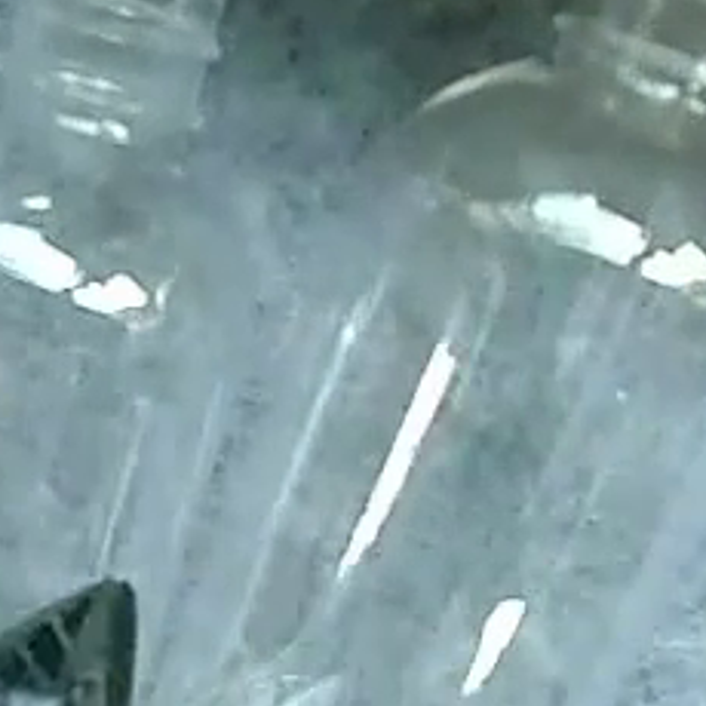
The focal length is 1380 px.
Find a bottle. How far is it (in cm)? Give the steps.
Location: (480, 489)
Edge pixels: (296, 402), (677, 579)
Size in the image = sqrt((677 - 296)^2 + (579 - 402)^2) = 420 px
True size: about 4.7 cm
Depth = focal length * true size / size in the image = 1380 * 4.7 / 420 = 15.4 cm
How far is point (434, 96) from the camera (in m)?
0.144
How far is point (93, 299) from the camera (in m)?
0.153
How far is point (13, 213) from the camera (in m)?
0.151
